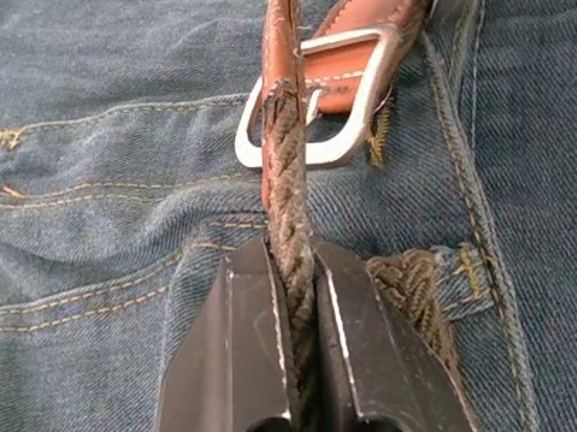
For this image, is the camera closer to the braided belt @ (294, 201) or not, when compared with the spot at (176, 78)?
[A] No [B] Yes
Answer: [B] Yes
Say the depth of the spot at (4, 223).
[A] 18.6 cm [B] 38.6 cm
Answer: [A] 18.6 cm
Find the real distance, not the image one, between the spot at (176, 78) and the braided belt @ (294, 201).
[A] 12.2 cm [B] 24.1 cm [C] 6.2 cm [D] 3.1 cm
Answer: [A] 12.2 cm
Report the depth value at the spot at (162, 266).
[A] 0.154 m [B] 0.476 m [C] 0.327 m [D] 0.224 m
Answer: [A] 0.154 m
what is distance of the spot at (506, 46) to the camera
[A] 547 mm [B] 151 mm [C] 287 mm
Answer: [B] 151 mm
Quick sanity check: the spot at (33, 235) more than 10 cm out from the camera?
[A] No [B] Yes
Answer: [B] Yes
